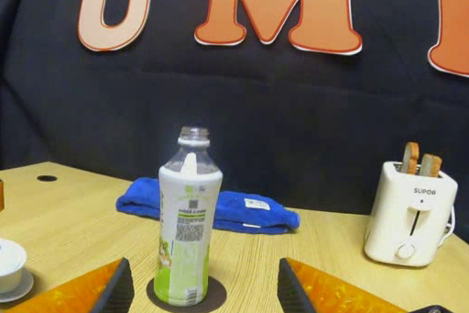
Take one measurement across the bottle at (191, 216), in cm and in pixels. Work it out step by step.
True size ≈ 5.0 cm
Edges: (160, 215), (213, 217)
Size in the image = √((213 − 160)² + (217 − 215)²) = 53 px
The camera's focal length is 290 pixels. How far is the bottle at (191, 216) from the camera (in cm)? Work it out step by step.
Distance from the camera = focal length × true size / size in the image = 290 × 5.0 / 53 = 27.4 cm
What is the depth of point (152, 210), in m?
0.521
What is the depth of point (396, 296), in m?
0.284
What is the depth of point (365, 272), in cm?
36.1
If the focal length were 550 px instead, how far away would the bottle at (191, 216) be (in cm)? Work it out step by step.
Distance from the camera = focal length × true size / size in the image = 550 × 5.0 / 53 = 51.9 cm
